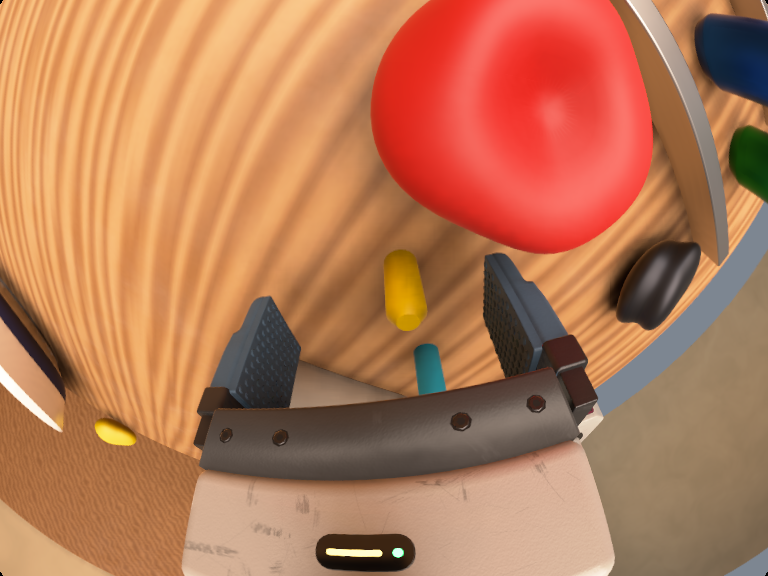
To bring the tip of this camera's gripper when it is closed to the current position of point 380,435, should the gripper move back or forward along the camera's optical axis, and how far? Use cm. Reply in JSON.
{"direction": "back", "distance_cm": 7.3}

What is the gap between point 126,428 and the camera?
1.146 feet

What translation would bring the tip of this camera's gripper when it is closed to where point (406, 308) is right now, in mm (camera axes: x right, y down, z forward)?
(10, -1, -15)

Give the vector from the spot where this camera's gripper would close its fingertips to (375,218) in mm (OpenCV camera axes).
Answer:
(-3, -43, 5)

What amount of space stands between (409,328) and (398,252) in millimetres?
43

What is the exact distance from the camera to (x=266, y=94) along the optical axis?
0.10 meters

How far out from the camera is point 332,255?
0.487ft

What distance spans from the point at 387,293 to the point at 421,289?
15 millimetres

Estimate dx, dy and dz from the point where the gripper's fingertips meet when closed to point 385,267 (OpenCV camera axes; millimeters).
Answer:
(2, -19, 13)

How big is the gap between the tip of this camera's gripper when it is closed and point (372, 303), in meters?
0.04

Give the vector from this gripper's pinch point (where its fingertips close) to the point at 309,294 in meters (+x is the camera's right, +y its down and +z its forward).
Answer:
(-0.042, -0.005, 0.033)

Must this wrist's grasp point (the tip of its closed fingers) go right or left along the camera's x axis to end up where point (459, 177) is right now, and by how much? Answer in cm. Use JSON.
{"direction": "right", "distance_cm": 1.7}

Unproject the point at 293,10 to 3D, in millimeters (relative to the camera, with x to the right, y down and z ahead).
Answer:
(-36, -112, 73)

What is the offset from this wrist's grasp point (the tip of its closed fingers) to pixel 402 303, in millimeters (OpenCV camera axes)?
(9, -3, -14)

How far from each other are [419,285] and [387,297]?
1.5cm

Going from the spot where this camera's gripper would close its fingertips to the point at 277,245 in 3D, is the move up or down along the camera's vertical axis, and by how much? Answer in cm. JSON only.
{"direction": "up", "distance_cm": 3.1}

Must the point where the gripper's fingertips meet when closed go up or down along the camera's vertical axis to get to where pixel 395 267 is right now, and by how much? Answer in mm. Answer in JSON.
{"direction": "up", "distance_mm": 19}

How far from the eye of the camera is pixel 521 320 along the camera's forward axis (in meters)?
0.08

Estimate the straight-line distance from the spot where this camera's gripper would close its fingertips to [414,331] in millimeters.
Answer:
62

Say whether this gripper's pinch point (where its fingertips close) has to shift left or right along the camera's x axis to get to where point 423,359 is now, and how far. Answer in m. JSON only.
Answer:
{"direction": "right", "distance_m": 0.027}
